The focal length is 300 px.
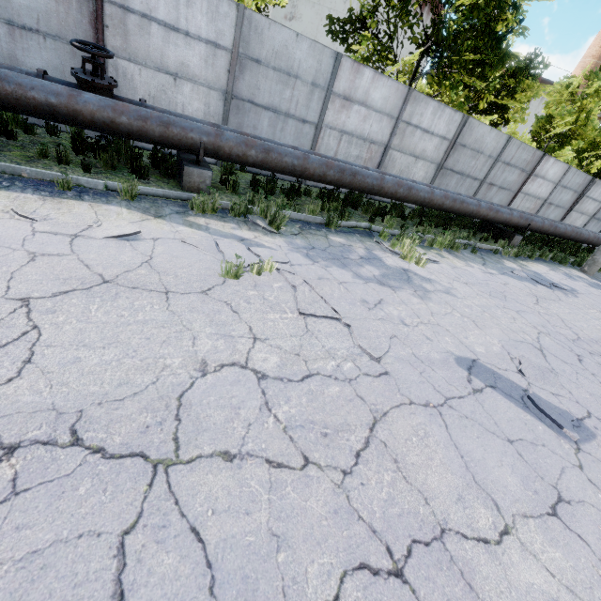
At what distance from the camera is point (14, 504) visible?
5.09 ft

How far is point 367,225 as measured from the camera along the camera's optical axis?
26.4ft

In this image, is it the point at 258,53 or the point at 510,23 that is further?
the point at 510,23

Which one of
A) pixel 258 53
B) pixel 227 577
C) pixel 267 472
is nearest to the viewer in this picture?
pixel 227 577

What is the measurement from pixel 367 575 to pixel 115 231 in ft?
14.6

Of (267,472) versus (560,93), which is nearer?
(267,472)

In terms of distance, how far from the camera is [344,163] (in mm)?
7695

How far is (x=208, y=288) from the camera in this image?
3.65m

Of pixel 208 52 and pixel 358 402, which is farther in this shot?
pixel 208 52

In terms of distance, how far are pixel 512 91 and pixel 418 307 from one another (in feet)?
52.3

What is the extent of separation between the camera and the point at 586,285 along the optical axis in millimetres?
10273

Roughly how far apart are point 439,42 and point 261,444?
15.6 metres

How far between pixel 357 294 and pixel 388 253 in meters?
2.67

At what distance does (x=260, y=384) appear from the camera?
2.67 meters

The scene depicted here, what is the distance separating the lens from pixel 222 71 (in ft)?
25.7

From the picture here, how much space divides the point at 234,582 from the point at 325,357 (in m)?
1.97

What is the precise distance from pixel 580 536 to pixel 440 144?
12.7 m

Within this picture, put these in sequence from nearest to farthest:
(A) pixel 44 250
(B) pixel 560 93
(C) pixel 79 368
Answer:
1. (C) pixel 79 368
2. (A) pixel 44 250
3. (B) pixel 560 93

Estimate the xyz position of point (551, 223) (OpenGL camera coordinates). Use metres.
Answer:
(10.59, 3.27, -12.67)

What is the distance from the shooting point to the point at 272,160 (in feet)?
21.9

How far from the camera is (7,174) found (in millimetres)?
4621

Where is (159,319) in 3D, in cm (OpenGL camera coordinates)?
(-140, -19, -297)

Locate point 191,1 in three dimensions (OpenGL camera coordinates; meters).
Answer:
(-2.49, 6.82, -6.85)
